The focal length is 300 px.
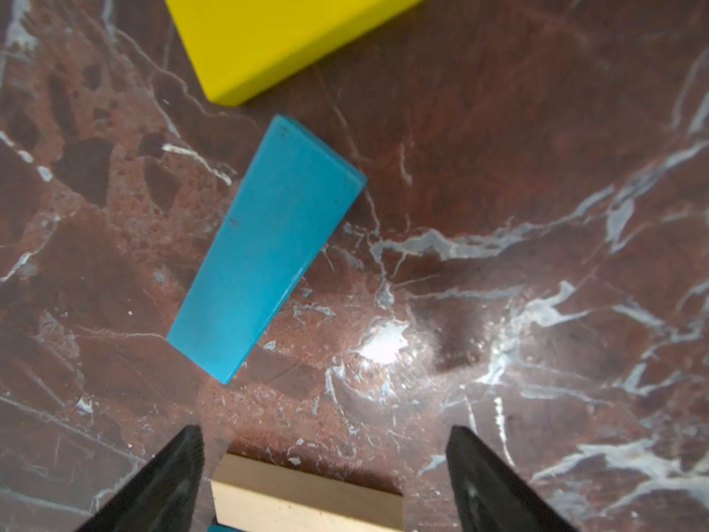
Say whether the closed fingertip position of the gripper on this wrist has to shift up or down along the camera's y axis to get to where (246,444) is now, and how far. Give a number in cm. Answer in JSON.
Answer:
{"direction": "down", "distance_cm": 3.2}

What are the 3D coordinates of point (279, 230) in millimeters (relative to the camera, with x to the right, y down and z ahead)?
(-23, -10, 88)

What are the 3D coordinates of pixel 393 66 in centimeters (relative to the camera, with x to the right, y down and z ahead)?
(1.0, -5.1, 8.3)

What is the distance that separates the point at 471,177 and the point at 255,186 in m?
0.063

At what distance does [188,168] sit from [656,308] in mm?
154

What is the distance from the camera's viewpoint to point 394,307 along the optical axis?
10.8 cm

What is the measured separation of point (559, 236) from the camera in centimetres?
9.4

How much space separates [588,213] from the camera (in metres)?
0.091

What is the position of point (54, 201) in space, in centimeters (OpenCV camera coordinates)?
(-12.5, -2.5, 11.2)

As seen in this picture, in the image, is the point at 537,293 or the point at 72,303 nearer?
the point at 537,293

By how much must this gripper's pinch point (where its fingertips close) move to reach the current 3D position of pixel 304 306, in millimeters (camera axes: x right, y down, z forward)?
(-10, -37, 19)

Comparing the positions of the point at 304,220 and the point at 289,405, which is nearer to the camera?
the point at 304,220

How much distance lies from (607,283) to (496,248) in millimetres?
33

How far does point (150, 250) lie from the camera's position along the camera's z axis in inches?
4.47

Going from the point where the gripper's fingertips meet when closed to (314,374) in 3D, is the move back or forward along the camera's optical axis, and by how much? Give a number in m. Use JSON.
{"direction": "forward", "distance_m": 0.029}

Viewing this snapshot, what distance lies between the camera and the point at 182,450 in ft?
0.255

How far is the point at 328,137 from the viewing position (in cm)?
9.1

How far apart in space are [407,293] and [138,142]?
10.8cm

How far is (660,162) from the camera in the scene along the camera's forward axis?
0.085 m

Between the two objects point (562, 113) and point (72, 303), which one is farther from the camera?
point (72, 303)

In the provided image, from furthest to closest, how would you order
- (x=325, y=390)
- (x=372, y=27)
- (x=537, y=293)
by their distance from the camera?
(x=325, y=390) > (x=537, y=293) > (x=372, y=27)

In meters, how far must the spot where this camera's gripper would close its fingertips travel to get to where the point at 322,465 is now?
0.060

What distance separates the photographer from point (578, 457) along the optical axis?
11.9 cm

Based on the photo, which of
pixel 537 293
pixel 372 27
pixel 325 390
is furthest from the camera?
pixel 325 390

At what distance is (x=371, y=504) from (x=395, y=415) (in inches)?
1.73

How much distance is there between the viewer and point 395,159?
91mm

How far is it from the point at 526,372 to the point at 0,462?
34.0cm
